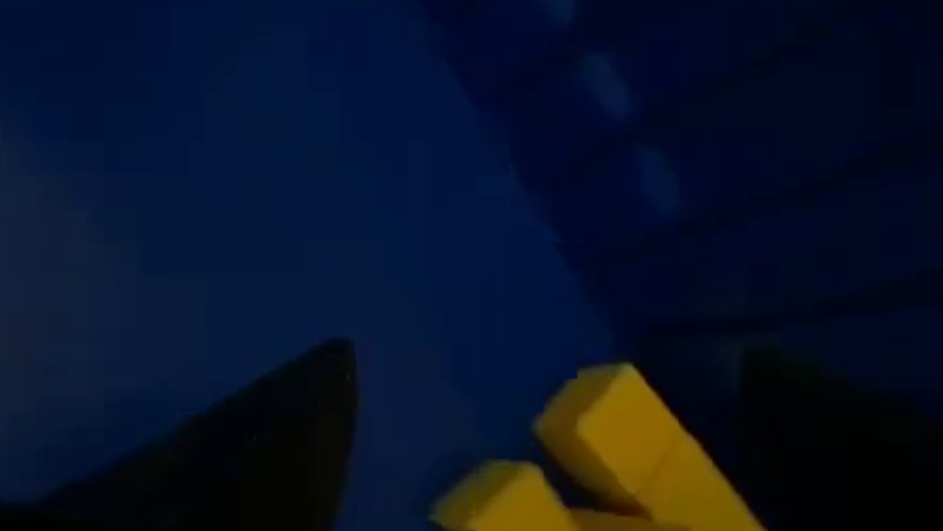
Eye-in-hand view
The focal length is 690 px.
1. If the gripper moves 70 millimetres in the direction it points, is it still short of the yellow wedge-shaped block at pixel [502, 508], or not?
no
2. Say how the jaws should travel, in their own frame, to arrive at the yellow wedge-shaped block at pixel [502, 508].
left: 5 millimetres, down: 73 millimetres, forward: 52 millimetres
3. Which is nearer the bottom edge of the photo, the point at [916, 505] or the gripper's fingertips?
the point at [916, 505]
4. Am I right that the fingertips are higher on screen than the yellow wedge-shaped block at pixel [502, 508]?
yes
